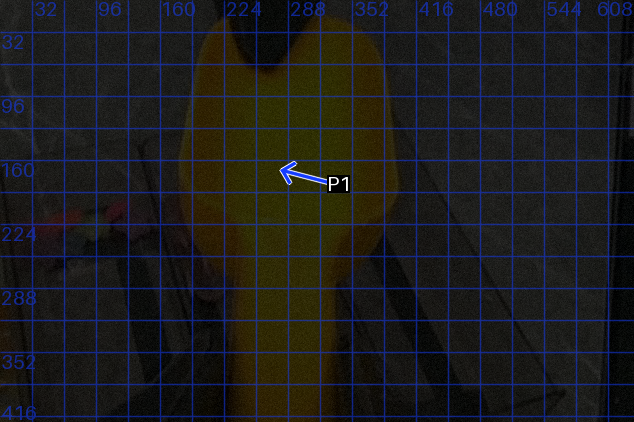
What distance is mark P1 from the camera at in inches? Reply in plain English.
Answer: In this image, the depth of mark P1 is roughly 8.7 inches.
